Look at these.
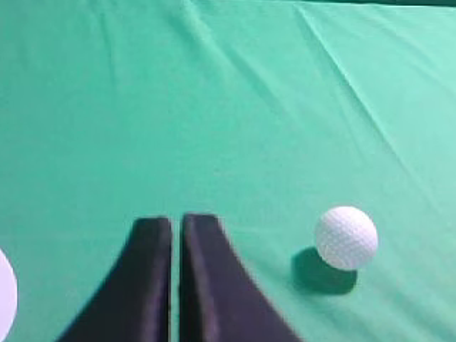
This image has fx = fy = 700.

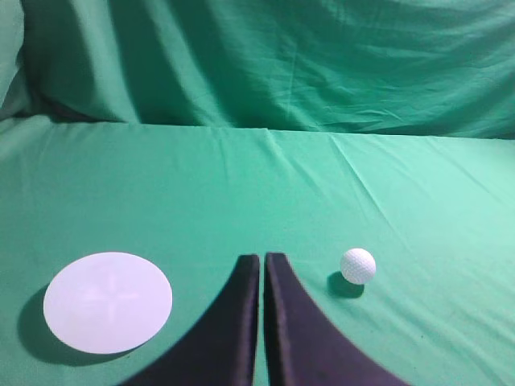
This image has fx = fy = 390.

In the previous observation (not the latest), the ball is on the right.
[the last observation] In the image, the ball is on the right.
